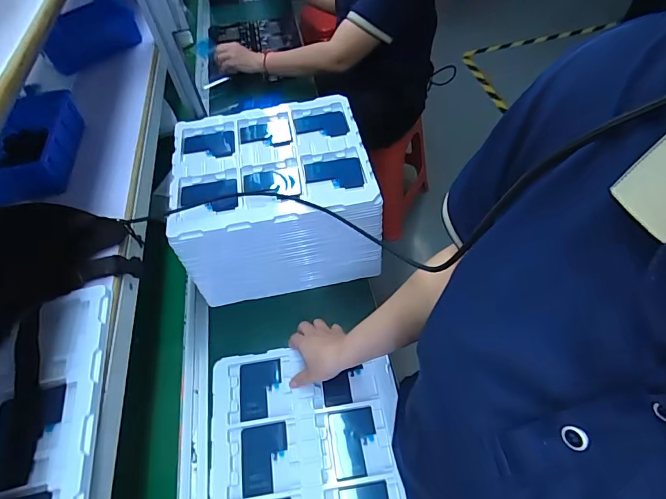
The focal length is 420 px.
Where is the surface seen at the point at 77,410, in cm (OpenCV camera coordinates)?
(-25.6, 16.1, 41.6)

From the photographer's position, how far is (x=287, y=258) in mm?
685

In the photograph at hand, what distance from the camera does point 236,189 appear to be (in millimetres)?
644

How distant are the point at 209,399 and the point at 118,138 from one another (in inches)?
24.19

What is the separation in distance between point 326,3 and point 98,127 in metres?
0.959

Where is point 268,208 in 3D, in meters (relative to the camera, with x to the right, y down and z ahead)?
(-0.096, -0.061, 0.619)

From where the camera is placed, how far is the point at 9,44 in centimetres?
36.7

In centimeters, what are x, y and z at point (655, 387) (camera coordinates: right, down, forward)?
(13.5, 5.8, 17.5)

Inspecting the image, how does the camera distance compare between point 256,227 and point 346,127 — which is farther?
point 346,127

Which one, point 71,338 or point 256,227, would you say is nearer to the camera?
point 71,338

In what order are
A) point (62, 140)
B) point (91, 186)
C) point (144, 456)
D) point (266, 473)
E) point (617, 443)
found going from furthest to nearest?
point (91, 186) > point (144, 456) > point (62, 140) > point (266, 473) > point (617, 443)

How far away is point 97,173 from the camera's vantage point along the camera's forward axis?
2.936ft

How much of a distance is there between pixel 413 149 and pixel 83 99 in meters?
1.155

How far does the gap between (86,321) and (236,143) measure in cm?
37.7

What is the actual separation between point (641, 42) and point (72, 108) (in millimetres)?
769

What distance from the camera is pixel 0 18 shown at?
401mm

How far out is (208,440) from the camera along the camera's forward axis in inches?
24.07

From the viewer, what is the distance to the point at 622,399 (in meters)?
0.187

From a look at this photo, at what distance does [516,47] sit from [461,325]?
96.16 inches

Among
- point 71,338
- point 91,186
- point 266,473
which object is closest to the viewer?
point 71,338

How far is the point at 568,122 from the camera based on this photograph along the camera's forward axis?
230 millimetres

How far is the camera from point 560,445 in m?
0.212

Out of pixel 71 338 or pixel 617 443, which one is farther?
pixel 71 338
